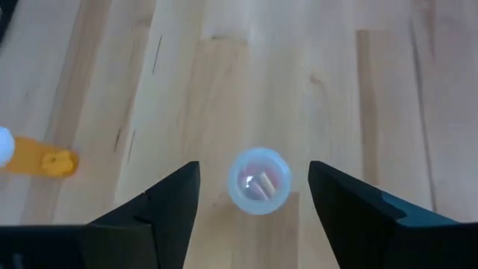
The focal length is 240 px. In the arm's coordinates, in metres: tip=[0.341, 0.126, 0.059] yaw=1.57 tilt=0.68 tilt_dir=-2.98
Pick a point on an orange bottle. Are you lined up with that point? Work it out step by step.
Orange bottle: pixel (37, 161)
Where the gripper would land if it went straight down: (261, 178)
Offset right in the picture: about -0.144 m
Offset up in the picture: about 0.014 m
Picture right, in the arm's axes = (cos(yaw), sin(yaw)) = (cos(1.57), sin(1.57)) = (0.001, 1.000)
Picture up, in the arm's axes = (-sin(yaw), cos(yaw)) = (-1.000, 0.001)
Move = offset right * picture right + offset up * picture up = -0.144 * (0.001, 1.000) + 0.014 * (-1.000, 0.001) = (-0.014, -0.144) m
New position = tip + move = (0.341, 0.126) + (-0.014, -0.144) = (0.327, -0.018) m
Distance to move = sqrt((-0.014)^2 + (-0.144)^2) = 0.145 m
Lined up (within 0.02 m)? 0.145 >= 0.02, so no
